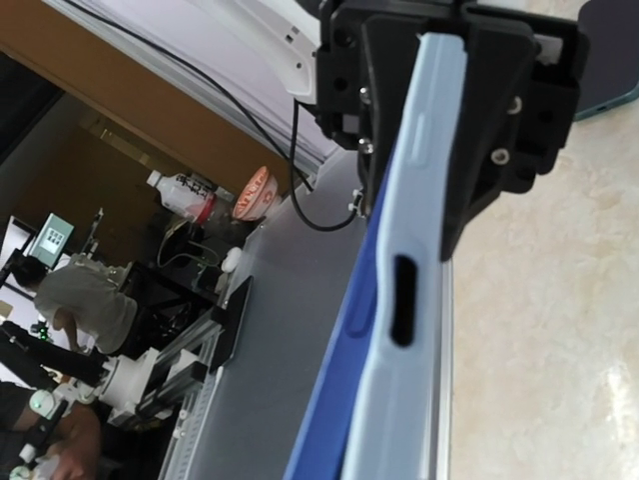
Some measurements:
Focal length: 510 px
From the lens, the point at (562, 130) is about 7.1 in away.
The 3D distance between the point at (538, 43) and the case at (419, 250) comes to 4.6 in.
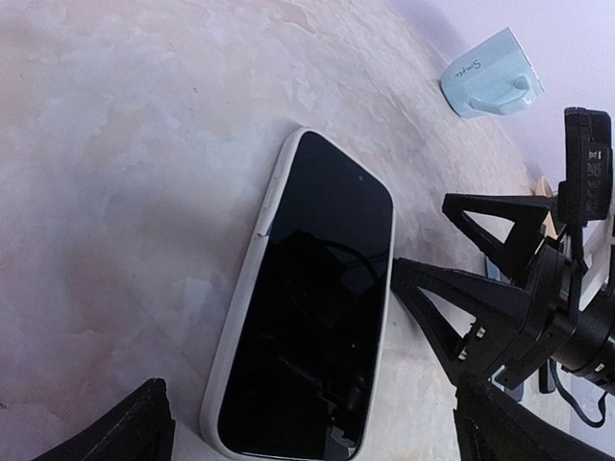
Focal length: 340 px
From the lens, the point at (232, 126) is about 5.8 in away.
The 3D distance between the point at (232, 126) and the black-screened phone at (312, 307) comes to 3.5 in.
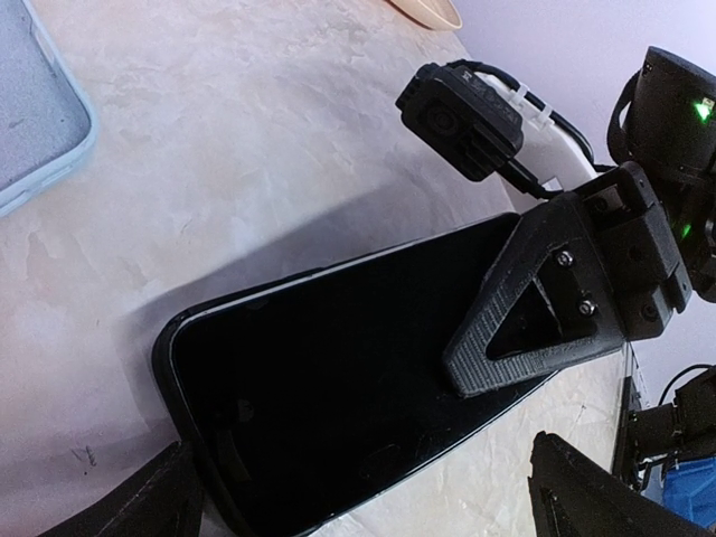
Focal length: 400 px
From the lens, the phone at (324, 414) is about 4.1 in away.
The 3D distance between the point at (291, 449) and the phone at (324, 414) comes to 0.5 in.
